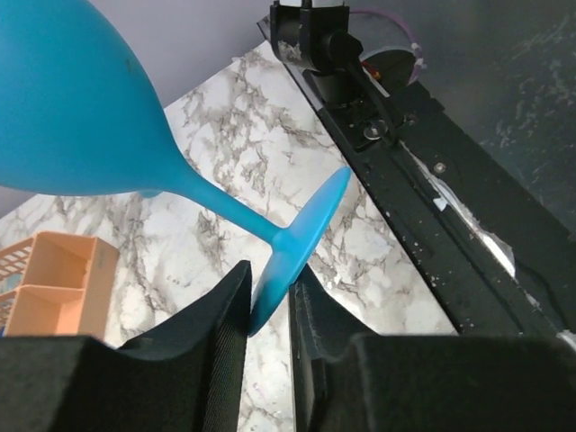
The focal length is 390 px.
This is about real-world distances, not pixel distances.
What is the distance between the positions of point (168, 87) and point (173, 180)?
2.284 ft

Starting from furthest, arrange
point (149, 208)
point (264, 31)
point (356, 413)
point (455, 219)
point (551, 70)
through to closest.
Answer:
point (264, 31) > point (149, 208) > point (551, 70) > point (455, 219) > point (356, 413)

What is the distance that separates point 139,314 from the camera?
0.498 meters

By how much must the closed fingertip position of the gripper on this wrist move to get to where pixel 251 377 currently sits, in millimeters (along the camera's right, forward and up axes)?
(-30, 241, -142)

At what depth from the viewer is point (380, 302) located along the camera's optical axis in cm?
37.4

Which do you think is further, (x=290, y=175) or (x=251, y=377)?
(x=290, y=175)

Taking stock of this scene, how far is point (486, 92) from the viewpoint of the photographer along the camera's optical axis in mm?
444

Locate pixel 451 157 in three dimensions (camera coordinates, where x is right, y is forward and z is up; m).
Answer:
(0.176, 0.418, 0.063)

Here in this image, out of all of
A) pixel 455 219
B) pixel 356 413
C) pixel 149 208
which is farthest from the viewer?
pixel 149 208

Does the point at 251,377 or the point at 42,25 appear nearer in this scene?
the point at 42,25

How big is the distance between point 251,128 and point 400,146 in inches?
9.34

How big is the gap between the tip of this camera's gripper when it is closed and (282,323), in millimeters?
273

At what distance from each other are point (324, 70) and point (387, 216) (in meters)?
0.178

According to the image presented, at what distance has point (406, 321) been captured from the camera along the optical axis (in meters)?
0.355

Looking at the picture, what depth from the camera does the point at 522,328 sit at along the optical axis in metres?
0.313

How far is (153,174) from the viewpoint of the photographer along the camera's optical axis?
0.459ft

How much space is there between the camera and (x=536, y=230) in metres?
0.344

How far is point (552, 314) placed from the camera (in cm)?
30.7

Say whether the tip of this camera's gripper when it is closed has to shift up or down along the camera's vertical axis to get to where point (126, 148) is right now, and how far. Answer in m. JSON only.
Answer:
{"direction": "up", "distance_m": 0.043}

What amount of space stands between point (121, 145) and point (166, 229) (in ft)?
1.468

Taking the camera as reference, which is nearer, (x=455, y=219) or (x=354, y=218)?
(x=455, y=219)

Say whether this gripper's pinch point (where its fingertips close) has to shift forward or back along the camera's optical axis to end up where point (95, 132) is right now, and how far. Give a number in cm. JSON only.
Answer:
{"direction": "back", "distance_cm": 2.4}

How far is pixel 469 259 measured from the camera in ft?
1.174

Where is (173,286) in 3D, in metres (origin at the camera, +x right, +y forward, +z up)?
(-0.147, 0.498, -0.090)

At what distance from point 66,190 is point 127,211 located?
51.9cm

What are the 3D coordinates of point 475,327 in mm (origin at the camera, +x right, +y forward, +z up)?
(160, 328, -95)

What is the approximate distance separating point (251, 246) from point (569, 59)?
1.343 ft
